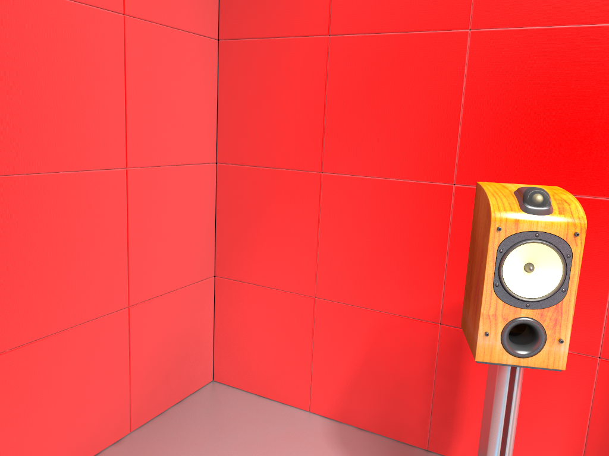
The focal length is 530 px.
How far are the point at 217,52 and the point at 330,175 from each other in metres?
0.71

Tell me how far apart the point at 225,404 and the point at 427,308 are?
3.16 feet

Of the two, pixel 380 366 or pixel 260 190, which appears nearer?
pixel 380 366

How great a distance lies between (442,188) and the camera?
1805 millimetres

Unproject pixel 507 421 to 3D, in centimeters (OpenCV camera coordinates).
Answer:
(51, 49, 133)

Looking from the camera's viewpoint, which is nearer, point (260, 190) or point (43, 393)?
point (43, 393)

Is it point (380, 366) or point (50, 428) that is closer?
point (50, 428)

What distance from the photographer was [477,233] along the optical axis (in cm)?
132

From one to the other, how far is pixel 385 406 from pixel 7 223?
1.45m

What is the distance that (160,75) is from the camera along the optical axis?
1.89 meters

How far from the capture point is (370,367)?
203 cm

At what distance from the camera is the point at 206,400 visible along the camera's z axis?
2255mm

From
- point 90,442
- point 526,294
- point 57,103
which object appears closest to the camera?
point 526,294

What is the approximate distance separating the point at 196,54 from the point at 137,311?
101cm

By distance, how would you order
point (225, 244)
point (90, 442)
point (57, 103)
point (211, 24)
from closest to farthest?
point (57, 103) → point (90, 442) → point (211, 24) → point (225, 244)

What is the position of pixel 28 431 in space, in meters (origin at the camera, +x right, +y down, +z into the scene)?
(-0.84, 0.62, 1.60)

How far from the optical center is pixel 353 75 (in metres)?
1.90

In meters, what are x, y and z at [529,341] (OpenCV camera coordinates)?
(0.53, 0.27, 1.25)

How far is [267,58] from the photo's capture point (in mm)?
2052

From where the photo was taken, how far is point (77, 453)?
1.78 m

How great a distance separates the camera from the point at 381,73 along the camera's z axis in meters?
1.85

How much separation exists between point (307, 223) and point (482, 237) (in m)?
0.91

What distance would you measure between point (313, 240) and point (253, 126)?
522 millimetres
